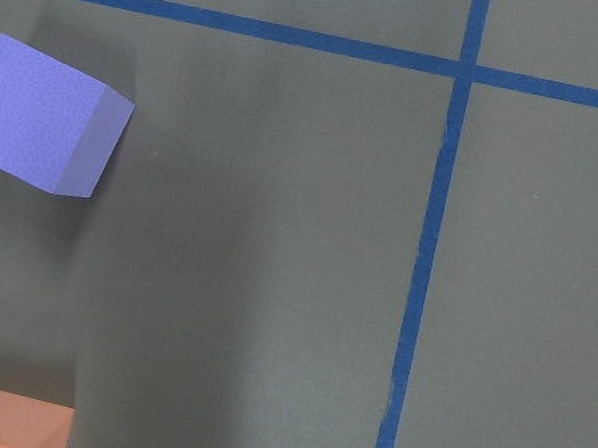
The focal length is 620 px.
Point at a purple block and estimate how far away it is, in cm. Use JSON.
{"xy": [36, 119], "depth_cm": 30.5}
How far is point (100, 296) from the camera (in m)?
0.36
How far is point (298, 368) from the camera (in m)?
0.35
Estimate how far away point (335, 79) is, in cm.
36.3
